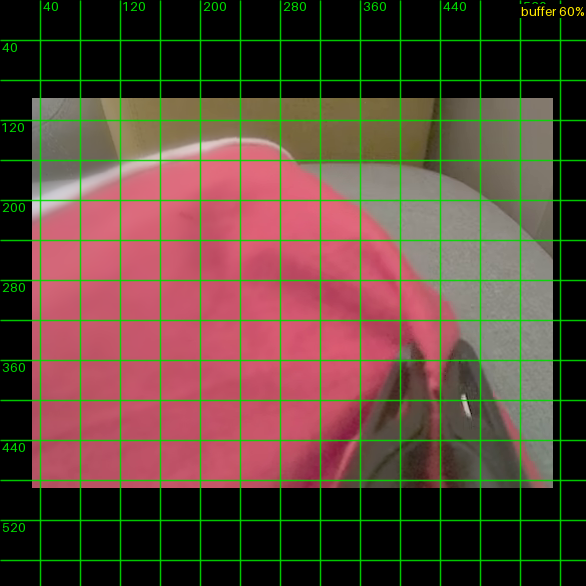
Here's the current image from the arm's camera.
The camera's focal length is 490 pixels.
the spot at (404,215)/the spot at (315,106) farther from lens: The spot at (315,106).
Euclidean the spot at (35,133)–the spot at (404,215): 35.4 cm.
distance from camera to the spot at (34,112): 52.7 cm.
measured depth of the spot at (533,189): 39.3 cm.
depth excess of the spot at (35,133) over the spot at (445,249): 19.0 cm.
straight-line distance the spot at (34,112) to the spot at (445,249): 40.7 cm.
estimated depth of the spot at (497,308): 28.7 cm.
